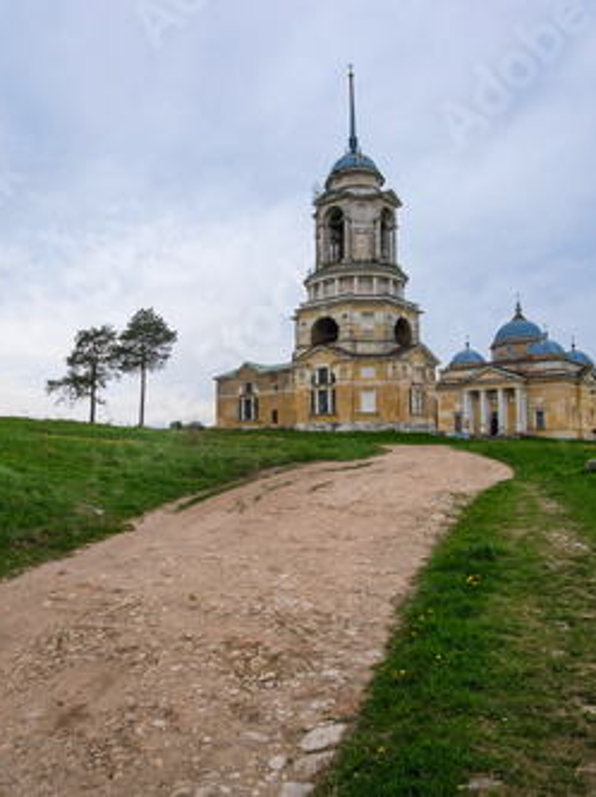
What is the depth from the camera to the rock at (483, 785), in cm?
372.0
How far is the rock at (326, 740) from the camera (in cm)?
467.2
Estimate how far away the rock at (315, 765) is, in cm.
437.5
